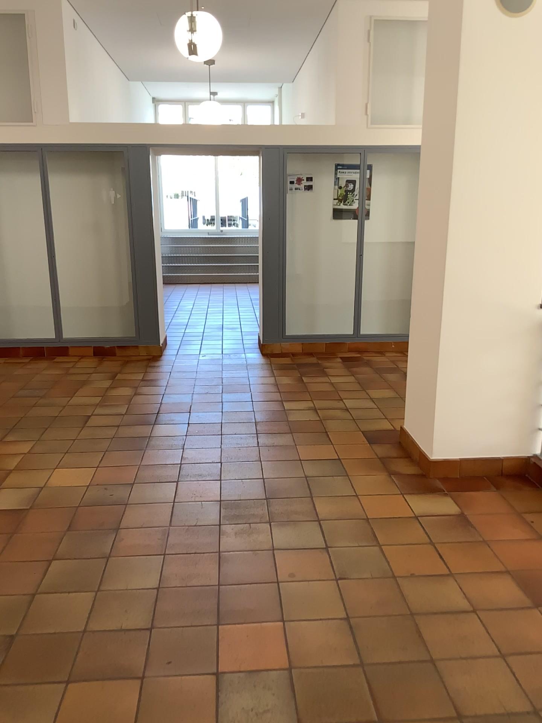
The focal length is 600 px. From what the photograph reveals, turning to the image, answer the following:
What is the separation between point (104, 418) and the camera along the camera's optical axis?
4418mm

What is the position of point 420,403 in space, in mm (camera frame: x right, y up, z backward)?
(934, -312, -3711)

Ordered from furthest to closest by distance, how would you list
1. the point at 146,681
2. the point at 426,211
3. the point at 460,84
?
the point at 426,211
the point at 460,84
the point at 146,681

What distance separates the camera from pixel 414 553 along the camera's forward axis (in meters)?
2.76

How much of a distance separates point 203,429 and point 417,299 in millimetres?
1733

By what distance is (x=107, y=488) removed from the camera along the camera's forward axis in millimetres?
3363

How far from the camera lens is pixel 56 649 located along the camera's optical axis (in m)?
2.16

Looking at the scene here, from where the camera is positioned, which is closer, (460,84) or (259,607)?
(259,607)

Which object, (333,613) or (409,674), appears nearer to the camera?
(409,674)

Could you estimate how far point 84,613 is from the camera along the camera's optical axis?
2346 mm

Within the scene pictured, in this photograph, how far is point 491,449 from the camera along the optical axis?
3.57m

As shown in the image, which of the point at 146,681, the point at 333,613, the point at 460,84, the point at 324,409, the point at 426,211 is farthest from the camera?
the point at 324,409

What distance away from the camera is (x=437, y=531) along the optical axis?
294 centimetres

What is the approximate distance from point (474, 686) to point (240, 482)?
67.5 inches

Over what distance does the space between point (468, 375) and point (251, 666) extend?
6.72ft

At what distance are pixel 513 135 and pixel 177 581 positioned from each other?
9.04 feet

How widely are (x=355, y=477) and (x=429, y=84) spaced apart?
2270 millimetres

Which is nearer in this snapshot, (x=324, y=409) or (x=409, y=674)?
(x=409, y=674)

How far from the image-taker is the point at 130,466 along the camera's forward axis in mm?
3645

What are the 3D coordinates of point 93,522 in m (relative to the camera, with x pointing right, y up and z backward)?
(-0.89, -0.85, -3.01)

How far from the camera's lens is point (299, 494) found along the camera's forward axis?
10.9 ft

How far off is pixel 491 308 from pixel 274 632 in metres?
2.10

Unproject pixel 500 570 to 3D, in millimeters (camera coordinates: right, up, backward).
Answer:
(1004, -947, -2617)
